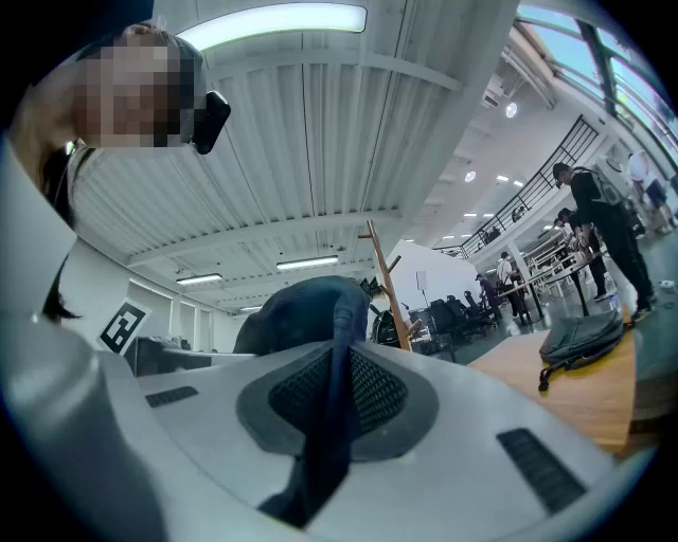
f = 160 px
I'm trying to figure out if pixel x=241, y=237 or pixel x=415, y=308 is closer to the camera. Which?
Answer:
Pretty sure it's pixel x=241, y=237.
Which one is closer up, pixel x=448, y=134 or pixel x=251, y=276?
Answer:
Looks like pixel x=448, y=134.
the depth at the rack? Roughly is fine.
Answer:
Depth: 0.7 metres.
